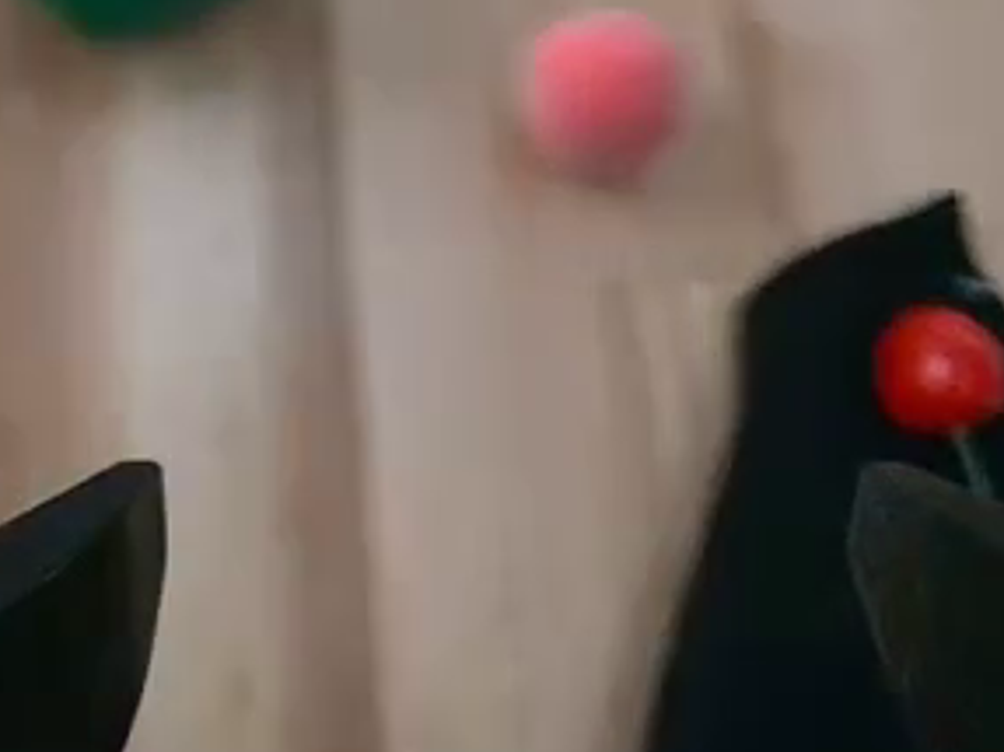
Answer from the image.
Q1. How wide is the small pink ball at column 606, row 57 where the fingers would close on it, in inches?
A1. I'd say 1.2 in.

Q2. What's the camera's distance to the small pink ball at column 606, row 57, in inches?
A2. About 8.6 in.

